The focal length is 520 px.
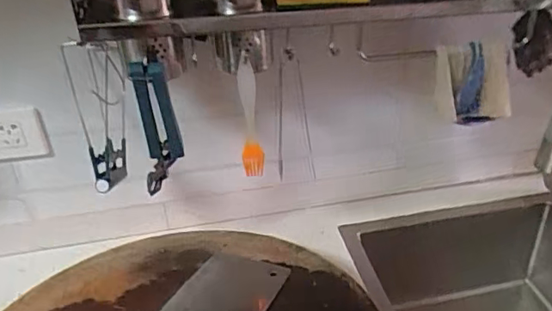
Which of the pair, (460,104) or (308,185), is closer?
(460,104)

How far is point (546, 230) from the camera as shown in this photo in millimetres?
903

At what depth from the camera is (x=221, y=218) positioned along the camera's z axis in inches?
35.50

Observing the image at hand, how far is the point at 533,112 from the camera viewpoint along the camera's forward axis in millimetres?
863

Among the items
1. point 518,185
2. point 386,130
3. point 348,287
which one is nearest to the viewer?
point 348,287

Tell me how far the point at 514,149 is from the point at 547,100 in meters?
0.10

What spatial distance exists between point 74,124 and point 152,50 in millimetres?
211

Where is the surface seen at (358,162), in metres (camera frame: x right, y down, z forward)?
(0.143, 0.013, 0.897)

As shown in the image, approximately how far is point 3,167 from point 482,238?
785mm

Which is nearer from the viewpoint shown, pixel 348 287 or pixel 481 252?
pixel 348 287

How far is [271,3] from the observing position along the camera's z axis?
23.45 inches

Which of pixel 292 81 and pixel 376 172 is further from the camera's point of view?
pixel 376 172

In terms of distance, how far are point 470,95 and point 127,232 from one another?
58.8 cm

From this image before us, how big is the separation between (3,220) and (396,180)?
2.134 feet

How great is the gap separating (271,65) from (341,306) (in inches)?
12.25

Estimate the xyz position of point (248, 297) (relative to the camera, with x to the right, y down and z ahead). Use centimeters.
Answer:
(-4.0, 21.1, 77.2)

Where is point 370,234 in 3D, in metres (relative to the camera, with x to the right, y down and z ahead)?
(0.162, 0.136, 0.878)

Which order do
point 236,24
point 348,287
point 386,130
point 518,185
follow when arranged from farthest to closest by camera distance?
point 518,185 > point 386,130 > point 348,287 > point 236,24

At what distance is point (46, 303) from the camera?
672 millimetres

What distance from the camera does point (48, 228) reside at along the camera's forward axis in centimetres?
87.7

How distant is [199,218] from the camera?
896 millimetres

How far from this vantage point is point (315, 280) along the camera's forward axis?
0.67 metres

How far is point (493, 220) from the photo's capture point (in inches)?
34.63
